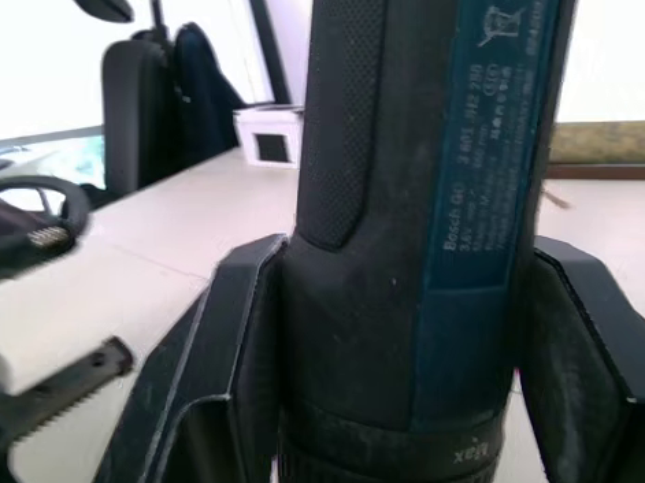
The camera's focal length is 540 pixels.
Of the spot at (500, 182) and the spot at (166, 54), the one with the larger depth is the spot at (166, 54).
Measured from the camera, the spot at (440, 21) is 5.9 cm away.
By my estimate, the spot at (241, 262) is 8.1 cm from the camera.
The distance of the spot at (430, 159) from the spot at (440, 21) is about 1.6 cm.
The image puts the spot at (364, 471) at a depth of 7.9 cm.
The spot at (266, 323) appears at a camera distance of 7.5 cm.
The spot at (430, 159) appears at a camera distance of 6.3 cm.
